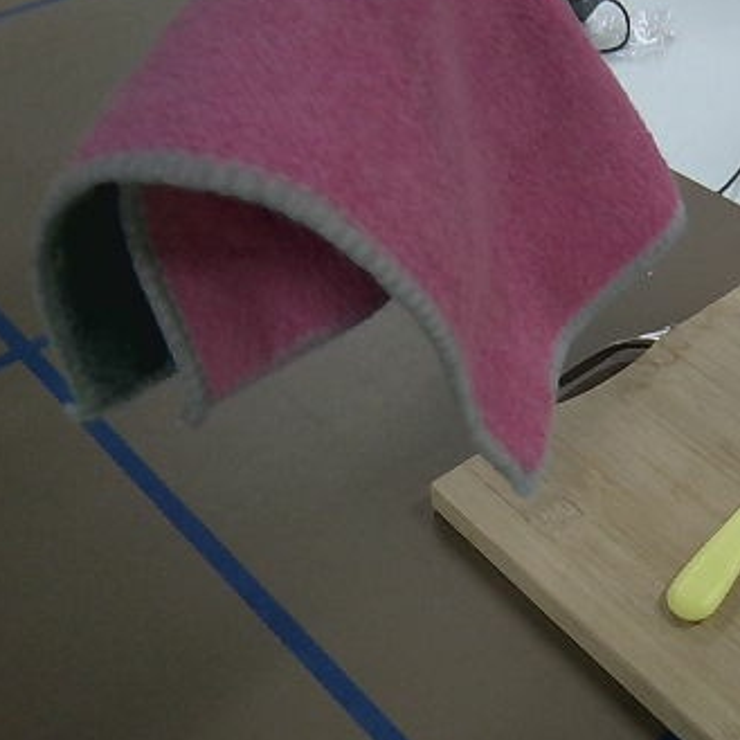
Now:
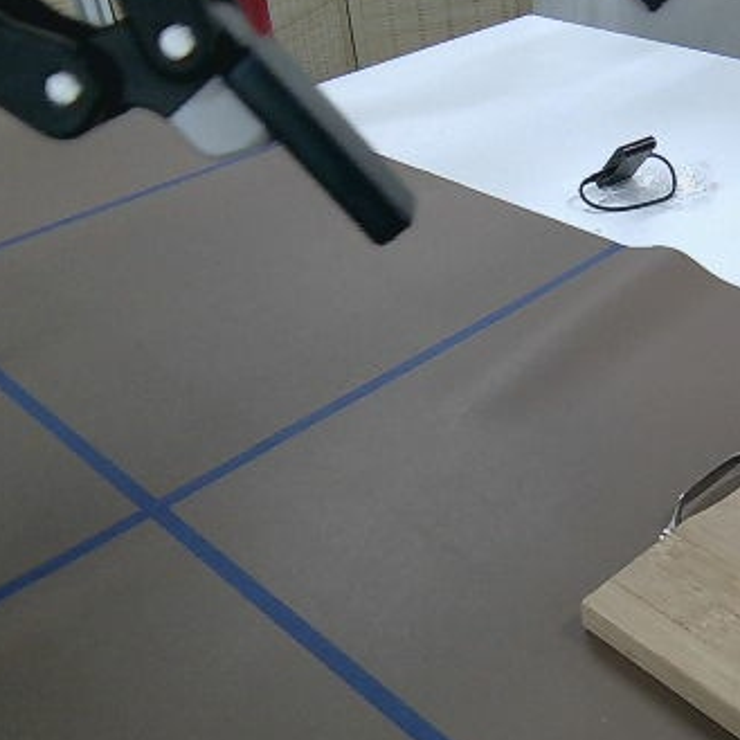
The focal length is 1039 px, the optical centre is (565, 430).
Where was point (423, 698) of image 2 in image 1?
[265, 566]
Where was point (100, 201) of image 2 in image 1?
[6, 4]
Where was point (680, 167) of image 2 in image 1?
[636, 15]
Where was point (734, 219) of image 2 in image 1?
[683, 78]
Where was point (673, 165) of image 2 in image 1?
[629, 12]
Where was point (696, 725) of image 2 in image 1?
[523, 613]
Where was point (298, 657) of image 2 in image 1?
[148, 516]
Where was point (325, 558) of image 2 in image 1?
[189, 417]
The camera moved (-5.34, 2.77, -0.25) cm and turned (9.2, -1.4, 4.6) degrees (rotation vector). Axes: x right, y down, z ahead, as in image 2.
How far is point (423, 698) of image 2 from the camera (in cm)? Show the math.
Same point in image 1: (265, 566)
Lens distortion: small
Without the rotation = (265, 566) rotated by (-9.2, 1.4, -4.6) degrees = (301, 763)
Disparity in x = 301 - 423 = -122 px
Pixels from centre = 301 - 565 = -264 px
Depth = (focal length · move right - pixels from centre · move ahead) / disparity = (1039 · (-5.34) - (-264) · (-0.25)) / (-122) = (-5548.26 - 66) / (-122) = -5614.26 / (-122) = 46.0 cm
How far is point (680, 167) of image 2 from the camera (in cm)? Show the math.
Same point in image 1: (636, 15)
Lens distortion: small
Without the rotation = (636, 15) rotated by (-9.2, 1.4, -4.6) degrees = (632, 193)
Disparity in x = 632 - 680 = -48 px
Pixels from centre = 632 - 565 = 67 px
Depth = (focal length · move right - pixels from centre · move ahead) / disparity = (1039 · (-5.34) - 67 · (-0.25)) / (-48) = (-5548.26 - (-16.75)) / (-48) = -5531.51 / (-48) = 115.2 cm
